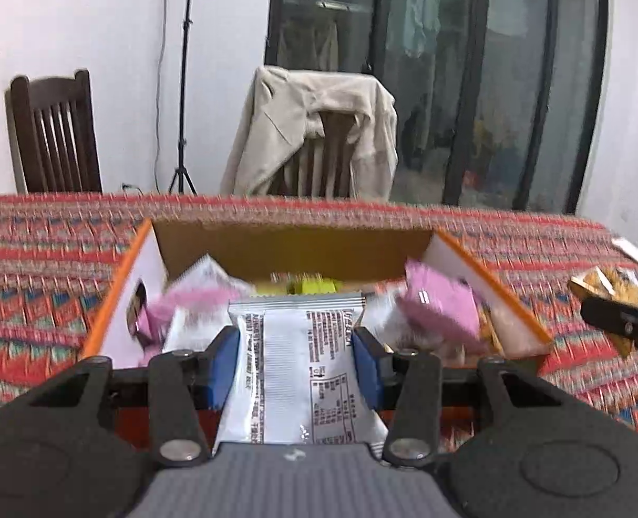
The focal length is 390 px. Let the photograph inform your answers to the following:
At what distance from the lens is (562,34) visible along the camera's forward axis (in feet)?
6.26

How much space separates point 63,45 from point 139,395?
1087 millimetres

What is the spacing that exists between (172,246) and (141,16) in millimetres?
1422

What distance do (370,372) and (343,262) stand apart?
0.33 meters

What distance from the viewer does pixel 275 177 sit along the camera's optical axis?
4.340 feet

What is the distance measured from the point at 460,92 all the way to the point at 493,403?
2.31 metres

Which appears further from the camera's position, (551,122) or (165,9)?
(551,122)

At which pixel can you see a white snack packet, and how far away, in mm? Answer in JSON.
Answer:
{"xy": [300, 378], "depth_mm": 141}

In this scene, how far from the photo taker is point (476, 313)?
296mm

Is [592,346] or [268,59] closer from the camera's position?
[592,346]

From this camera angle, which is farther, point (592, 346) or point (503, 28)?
point (503, 28)

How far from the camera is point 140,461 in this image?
0.05m

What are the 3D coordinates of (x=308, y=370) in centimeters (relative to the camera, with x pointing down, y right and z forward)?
(4.2, -0.4, 14.3)

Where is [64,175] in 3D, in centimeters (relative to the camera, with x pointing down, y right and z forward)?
(-21.0, -64.8, 83.7)

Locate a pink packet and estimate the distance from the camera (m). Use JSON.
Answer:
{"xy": [442, 305], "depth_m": 0.275}

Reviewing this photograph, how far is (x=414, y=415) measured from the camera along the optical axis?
7.4 centimetres

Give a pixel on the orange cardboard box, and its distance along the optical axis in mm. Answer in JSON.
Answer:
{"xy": [121, 288], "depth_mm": 269}

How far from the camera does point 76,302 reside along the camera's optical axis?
1.131 ft

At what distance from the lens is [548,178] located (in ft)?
7.89

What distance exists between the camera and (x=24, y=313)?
309 mm
